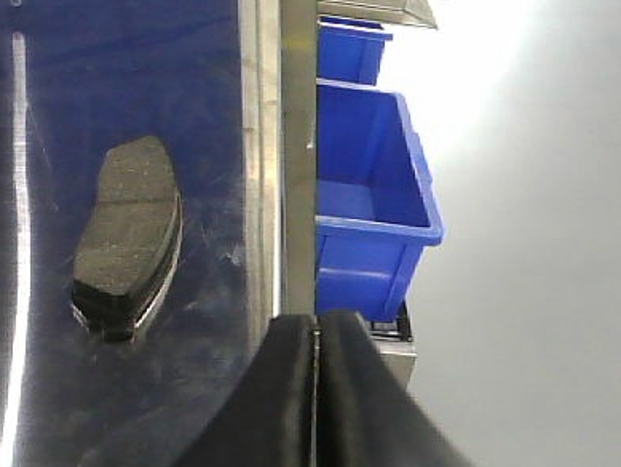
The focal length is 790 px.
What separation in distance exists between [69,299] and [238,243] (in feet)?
0.225

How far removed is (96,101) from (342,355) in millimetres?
342

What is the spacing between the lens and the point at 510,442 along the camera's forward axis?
1.322 m

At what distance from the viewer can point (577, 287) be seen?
1613 mm

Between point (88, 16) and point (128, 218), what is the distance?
23.0cm

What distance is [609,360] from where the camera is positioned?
1463mm

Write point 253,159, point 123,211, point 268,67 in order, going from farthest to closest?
point 268,67
point 253,159
point 123,211

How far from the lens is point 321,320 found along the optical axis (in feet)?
0.369

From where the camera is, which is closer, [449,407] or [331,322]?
[331,322]

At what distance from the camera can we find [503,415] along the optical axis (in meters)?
1.362

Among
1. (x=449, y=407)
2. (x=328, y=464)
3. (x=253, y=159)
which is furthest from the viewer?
(x=449, y=407)

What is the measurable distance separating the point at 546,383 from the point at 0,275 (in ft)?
4.133

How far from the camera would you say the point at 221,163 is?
36.6cm

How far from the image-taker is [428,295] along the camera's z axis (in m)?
1.578

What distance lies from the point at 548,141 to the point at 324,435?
2.043 meters

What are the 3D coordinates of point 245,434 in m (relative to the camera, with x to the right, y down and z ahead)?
(-0.007, 0.021, 0.083)

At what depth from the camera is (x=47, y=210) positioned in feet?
1.113

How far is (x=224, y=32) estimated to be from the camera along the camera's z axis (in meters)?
0.475

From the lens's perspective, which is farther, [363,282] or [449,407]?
[449,407]

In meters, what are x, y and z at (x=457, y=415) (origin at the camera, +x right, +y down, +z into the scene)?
(0.249, 0.306, 1.360)

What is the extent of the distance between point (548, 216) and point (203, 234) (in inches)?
62.06

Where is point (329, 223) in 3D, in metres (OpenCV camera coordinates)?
(0.024, -0.013, 0.988)

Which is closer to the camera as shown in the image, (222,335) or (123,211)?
(222,335)
